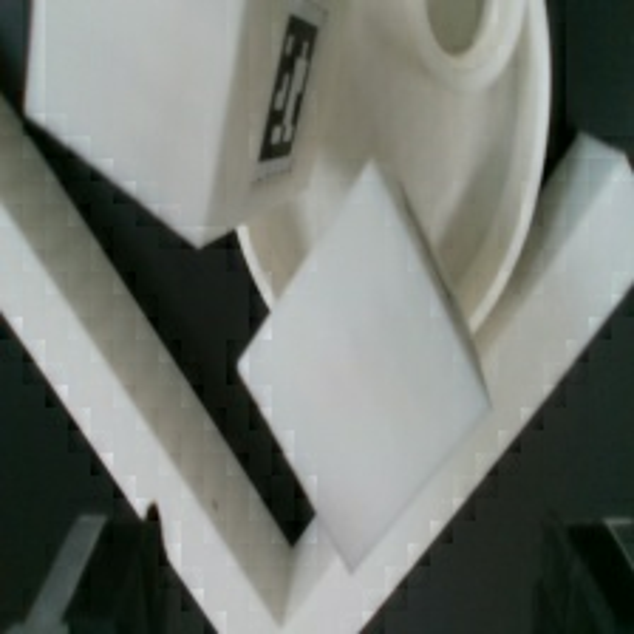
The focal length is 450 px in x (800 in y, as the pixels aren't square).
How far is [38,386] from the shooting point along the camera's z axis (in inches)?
7.88

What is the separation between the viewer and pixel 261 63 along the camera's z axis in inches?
3.52

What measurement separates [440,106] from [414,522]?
0.09 m

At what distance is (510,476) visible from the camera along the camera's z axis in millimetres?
193

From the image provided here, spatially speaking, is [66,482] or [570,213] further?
[66,482]

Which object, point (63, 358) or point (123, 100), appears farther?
point (63, 358)

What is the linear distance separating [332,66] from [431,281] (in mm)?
66

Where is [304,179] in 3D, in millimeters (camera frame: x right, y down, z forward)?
(-5, -24, 141)

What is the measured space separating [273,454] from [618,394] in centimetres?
14.4

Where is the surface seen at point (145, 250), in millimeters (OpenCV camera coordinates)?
(-72, -14, 184)

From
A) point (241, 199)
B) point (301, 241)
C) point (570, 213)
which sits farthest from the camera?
point (301, 241)

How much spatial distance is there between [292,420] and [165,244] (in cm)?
11.3

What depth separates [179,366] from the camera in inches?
7.60

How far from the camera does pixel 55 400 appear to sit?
0.659ft

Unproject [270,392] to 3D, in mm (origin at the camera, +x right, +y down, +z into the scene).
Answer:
(-10, 9, 90)

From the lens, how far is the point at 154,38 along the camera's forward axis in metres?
0.08

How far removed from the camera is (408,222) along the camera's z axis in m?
0.09

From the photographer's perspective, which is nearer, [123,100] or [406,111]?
[123,100]

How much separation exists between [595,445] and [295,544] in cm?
13.0

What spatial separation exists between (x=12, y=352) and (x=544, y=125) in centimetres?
21.7

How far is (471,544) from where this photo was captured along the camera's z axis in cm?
20.1

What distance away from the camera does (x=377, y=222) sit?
3.24 inches

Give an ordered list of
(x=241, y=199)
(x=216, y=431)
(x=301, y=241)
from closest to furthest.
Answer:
(x=241, y=199)
(x=301, y=241)
(x=216, y=431)
